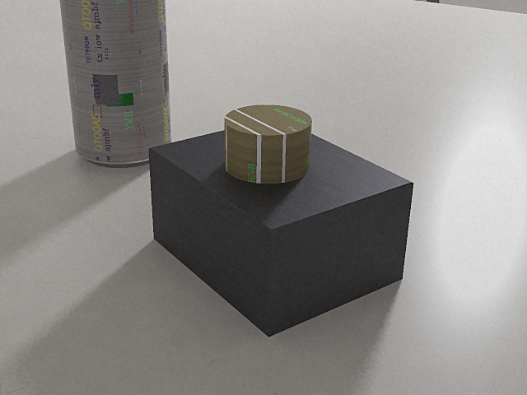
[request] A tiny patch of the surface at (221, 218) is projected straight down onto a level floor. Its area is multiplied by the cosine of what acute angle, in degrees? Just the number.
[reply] 90
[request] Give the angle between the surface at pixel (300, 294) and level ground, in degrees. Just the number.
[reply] 90
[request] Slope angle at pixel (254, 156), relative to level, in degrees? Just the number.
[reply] 90
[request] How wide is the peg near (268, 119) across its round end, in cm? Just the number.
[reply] 3.4
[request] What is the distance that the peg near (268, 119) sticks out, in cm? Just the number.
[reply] 2.0
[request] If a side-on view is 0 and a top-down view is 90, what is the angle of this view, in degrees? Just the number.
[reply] 26
